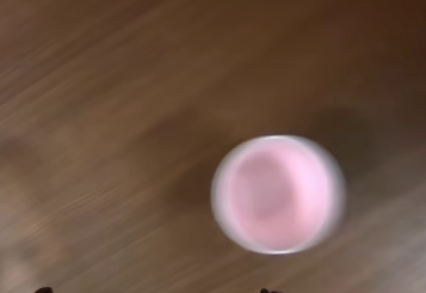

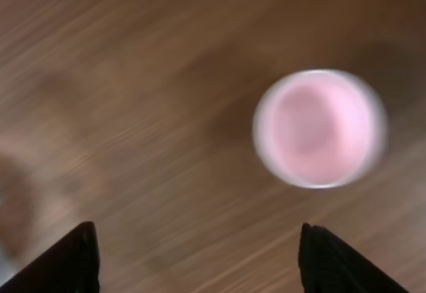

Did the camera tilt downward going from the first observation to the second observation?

Yes

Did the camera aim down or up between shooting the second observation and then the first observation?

Up

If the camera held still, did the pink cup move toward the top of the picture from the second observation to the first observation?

No

